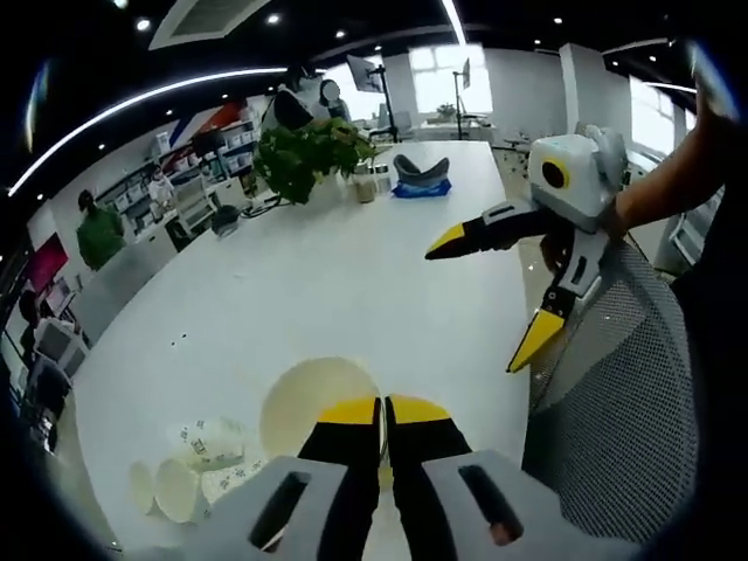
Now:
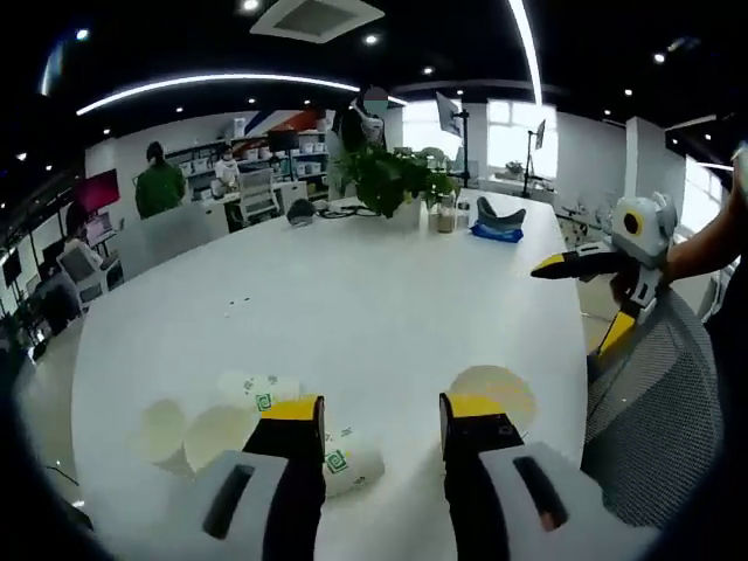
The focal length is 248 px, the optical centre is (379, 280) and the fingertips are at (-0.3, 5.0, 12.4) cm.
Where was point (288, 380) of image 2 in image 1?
[212, 421]
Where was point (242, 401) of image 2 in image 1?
[185, 449]
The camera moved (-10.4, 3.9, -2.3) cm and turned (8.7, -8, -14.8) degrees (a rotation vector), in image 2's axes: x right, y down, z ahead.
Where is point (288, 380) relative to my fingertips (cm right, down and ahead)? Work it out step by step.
Match in image 1: (212, 421)
Lens distortion: too large to triangulate
Depth ~ 22.3 cm
Right of the camera ~ -9.2 cm
Down from the camera ~ 10.1 cm
From the fingertips = (right, down, depth) - fingertips = (-9.2, 10.1, 22.3) - (-0.3, 5.0, 12.4) = (-8.9, 5.1, 9.9) cm
Would closing now pinch that exact spot? no
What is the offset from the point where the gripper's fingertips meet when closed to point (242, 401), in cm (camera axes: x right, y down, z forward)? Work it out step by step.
Match in image 1: (185, 449)
Lens distortion: too large to triangulate
Depth ~ 18.9 cm
Right of the camera ~ -13.1 cm
Down from the camera ~ 11.6 cm
From the fingertips = (right, down, depth) - fingertips = (-13.1, 11.6, 18.9) - (-0.3, 5.0, 12.4) = (-12.8, 6.6, 6.5) cm
Would closing now pinch that exact spot? no
